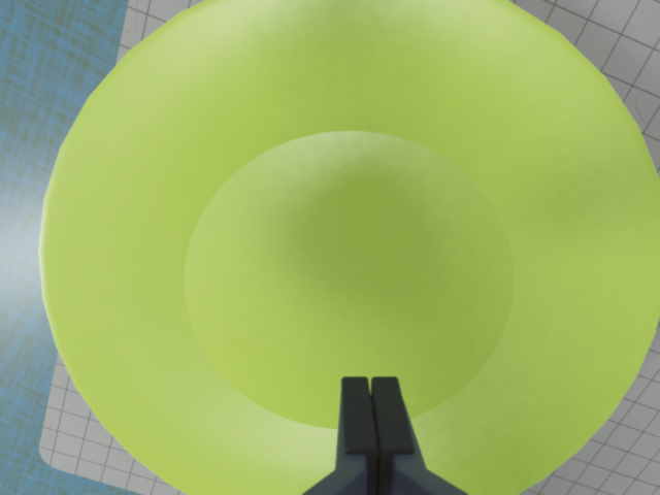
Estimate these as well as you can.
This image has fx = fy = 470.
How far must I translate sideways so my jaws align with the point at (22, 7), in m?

0.13 left

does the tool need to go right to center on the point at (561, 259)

Yes.

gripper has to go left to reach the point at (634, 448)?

No.

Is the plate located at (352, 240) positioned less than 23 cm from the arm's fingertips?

Yes.

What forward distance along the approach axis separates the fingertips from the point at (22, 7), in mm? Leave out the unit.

97

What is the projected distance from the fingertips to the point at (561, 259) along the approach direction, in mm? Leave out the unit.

83

